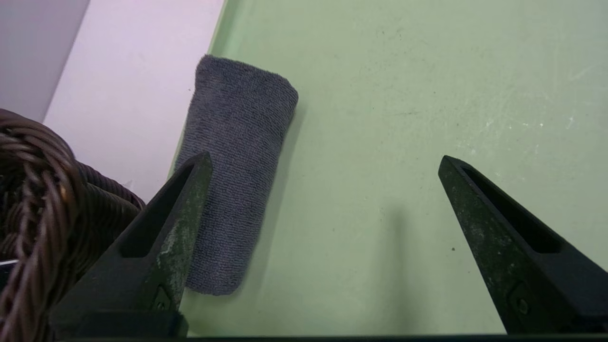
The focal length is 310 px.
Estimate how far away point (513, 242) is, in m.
0.079
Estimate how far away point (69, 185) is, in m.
0.119
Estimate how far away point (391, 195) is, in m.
0.173
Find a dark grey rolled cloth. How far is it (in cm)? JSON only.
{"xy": [238, 157], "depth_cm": 15.9}
